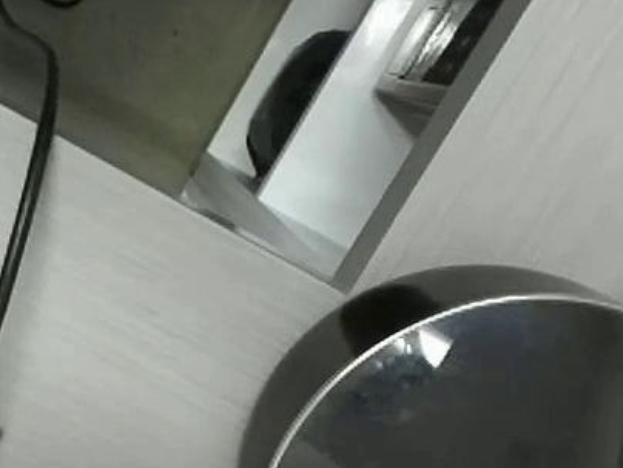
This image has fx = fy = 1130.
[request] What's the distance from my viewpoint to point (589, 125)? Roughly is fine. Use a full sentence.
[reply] Measured from the camera, point (589, 125) is 653 mm away.
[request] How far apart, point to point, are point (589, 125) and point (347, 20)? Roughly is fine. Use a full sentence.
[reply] Point (589, 125) and point (347, 20) are 769 mm apart.
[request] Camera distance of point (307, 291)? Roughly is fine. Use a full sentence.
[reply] The distance between the lens and point (307, 291) is 640 mm.
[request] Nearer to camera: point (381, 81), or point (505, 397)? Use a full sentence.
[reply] Between point (381, 81) and point (505, 397), the one closer to the camera is point (505, 397).
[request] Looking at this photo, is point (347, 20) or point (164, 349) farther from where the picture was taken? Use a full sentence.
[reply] Between point (347, 20) and point (164, 349), the object deeper in the scene is point (347, 20).
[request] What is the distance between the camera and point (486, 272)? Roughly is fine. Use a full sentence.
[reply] Point (486, 272) lies at roughly 601 mm from the camera.
